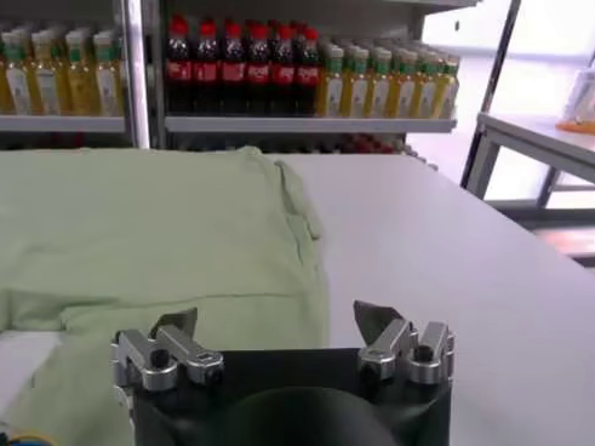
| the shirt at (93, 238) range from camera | 15 inches |
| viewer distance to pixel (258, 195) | 19 inches |
